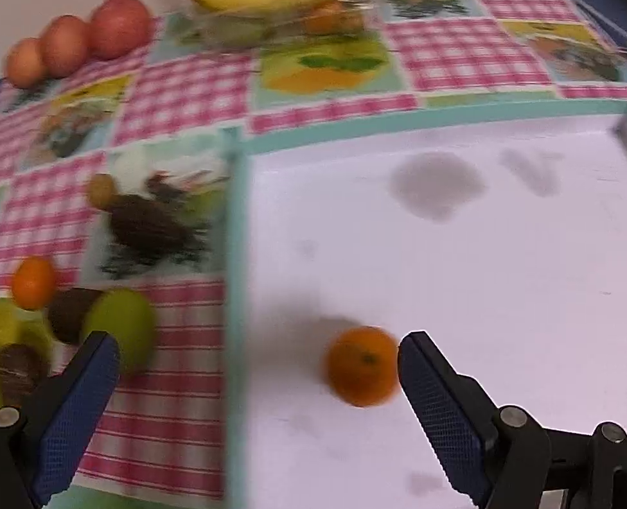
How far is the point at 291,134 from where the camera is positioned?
0.226 meters

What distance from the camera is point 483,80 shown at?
0.842 feet

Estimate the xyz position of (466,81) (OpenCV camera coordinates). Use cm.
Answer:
(11.8, -12.5, 25.9)

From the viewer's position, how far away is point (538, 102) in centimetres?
21.2

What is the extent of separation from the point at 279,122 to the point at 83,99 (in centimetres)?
23.1

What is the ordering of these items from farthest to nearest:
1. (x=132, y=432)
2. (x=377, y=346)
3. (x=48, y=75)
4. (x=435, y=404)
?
1. (x=48, y=75)
2. (x=132, y=432)
3. (x=377, y=346)
4. (x=435, y=404)

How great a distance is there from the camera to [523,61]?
0.263 metres

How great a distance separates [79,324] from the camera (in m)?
0.192

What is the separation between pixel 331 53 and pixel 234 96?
92 millimetres

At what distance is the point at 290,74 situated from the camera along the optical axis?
291mm

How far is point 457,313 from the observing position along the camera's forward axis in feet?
0.621

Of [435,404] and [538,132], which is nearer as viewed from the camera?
[435,404]

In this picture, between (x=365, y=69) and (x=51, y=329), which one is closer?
(x=51, y=329)

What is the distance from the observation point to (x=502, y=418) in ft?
0.245

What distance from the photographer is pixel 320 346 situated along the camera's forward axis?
192mm

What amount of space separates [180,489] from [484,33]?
412mm

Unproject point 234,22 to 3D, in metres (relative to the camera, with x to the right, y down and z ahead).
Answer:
(-0.061, -0.195, 0.284)

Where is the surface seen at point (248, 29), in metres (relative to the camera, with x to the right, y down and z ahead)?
(-0.050, -0.192, 0.294)

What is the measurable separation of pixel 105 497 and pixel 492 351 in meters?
0.215

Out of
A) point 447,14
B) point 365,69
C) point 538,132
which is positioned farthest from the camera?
point 447,14

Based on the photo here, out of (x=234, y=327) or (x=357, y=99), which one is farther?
(x=357, y=99)

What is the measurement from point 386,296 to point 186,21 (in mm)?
390

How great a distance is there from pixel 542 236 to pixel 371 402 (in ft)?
0.443
